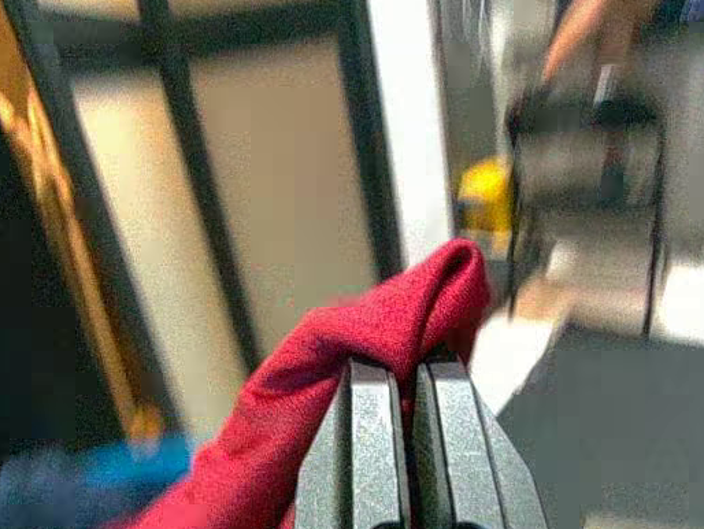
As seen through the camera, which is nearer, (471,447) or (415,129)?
(471,447)

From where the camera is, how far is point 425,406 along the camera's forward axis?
0.083 metres

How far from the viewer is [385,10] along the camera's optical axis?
978mm

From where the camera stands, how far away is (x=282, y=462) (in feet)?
0.337

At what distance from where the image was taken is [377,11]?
0.961 meters

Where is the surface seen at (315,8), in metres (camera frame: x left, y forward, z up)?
(0.059, 0.891, 0.409)

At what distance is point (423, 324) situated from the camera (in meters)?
0.095

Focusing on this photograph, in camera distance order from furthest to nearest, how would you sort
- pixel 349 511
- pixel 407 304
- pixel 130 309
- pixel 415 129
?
pixel 415 129 > pixel 130 309 > pixel 407 304 > pixel 349 511

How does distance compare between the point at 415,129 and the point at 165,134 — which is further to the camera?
the point at 415,129

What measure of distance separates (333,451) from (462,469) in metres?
0.018

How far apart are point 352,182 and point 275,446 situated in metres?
0.912

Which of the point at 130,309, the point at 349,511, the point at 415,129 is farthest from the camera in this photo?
the point at 415,129

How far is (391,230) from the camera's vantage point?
1057 mm

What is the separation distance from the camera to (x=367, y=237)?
1.050 metres

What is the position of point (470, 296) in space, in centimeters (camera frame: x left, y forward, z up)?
(-2.1, 9.9, -0.6)

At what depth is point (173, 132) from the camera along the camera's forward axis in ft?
2.730

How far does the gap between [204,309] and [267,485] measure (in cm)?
79.0

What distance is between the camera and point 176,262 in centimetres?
81.9

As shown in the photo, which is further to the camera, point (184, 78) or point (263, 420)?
point (184, 78)

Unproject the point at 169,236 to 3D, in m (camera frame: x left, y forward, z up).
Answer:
(0.271, 0.812, 0.042)

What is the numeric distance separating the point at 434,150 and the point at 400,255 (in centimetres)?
24.0

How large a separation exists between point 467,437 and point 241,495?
5.0 cm
